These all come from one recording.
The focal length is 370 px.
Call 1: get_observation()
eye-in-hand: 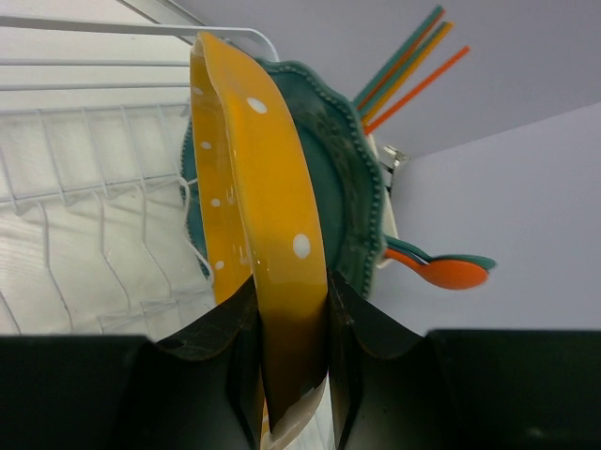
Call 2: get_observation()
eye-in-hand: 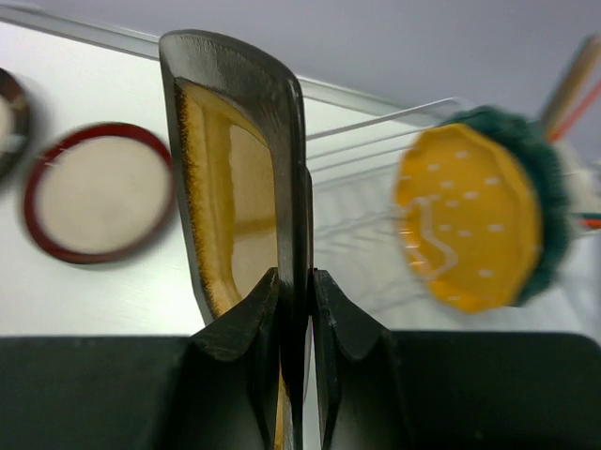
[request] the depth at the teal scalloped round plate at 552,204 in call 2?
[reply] 0.301 m
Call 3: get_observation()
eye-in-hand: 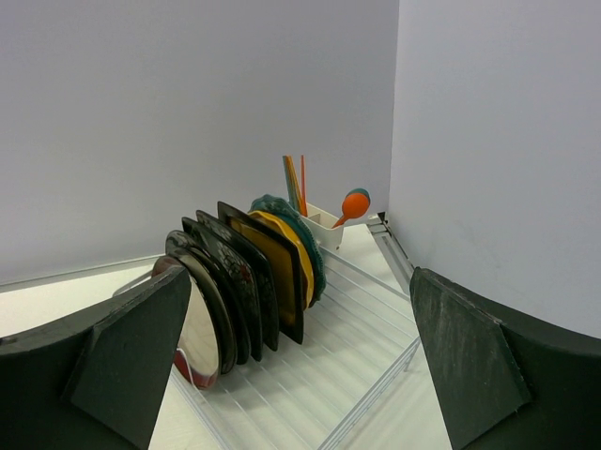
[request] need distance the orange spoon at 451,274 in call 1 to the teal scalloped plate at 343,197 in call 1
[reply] 0.104 m
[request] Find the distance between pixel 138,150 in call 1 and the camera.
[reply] 0.326 m
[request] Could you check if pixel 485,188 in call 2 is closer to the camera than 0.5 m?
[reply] yes
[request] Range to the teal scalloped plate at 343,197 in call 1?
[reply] 0.220 m
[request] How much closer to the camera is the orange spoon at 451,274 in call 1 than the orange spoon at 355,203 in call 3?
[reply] 0.318 m
